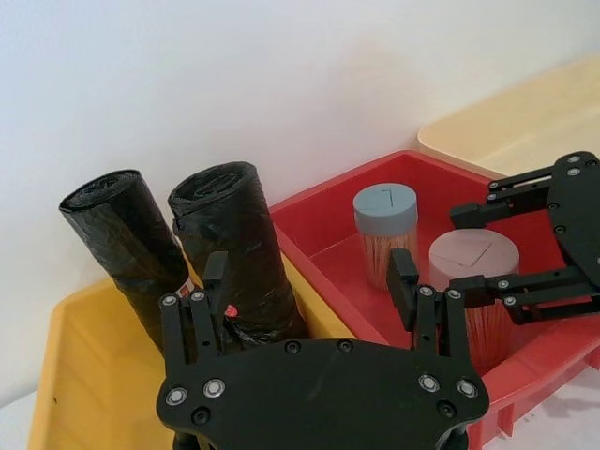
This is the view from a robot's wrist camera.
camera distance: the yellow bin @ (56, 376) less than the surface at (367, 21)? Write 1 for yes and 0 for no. 1
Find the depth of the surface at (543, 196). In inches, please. about 7.5 in
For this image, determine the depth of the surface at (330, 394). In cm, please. about 9.7 cm
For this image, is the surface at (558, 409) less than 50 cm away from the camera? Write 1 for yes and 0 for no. 1
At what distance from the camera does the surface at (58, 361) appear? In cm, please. about 24.6 cm
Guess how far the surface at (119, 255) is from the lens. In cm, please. about 21.9 cm
